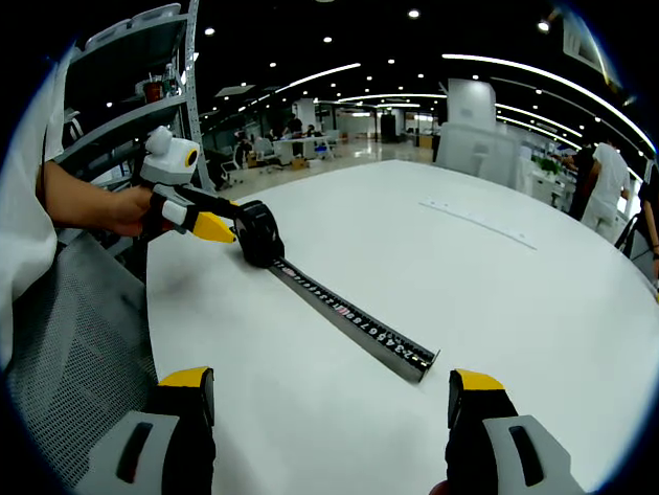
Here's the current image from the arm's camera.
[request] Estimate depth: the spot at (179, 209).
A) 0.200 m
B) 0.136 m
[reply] A) 0.200 m
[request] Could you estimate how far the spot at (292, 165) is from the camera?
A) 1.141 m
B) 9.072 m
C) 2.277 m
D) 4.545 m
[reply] D) 4.545 m
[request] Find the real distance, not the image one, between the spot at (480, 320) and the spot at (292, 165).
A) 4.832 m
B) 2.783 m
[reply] A) 4.832 m
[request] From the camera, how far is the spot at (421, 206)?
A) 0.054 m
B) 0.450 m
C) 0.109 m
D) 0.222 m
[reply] B) 0.450 m
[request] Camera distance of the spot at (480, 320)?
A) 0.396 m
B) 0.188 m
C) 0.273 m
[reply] B) 0.188 m
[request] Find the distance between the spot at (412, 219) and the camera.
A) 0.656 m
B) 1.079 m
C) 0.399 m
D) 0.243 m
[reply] C) 0.399 m
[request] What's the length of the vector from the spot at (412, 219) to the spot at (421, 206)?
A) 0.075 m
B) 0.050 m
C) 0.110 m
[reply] A) 0.075 m
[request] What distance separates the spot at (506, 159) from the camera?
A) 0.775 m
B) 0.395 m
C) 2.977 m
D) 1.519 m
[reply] A) 0.775 m
